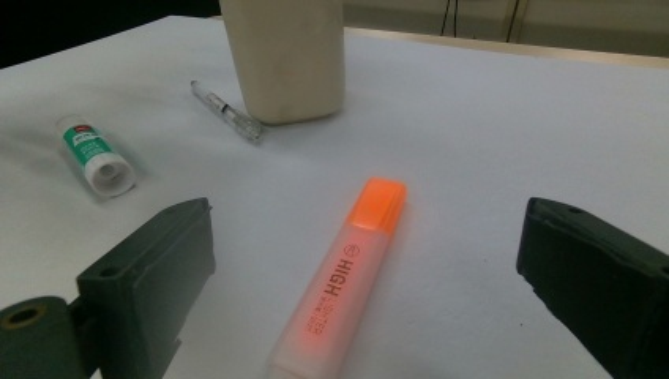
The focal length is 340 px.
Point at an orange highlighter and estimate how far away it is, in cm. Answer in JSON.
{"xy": [310, 351], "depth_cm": 12.4}
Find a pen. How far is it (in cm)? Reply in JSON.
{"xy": [246, 127], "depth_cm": 26.4}
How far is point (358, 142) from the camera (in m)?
0.25
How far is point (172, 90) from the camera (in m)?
0.35
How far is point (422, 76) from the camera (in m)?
0.33
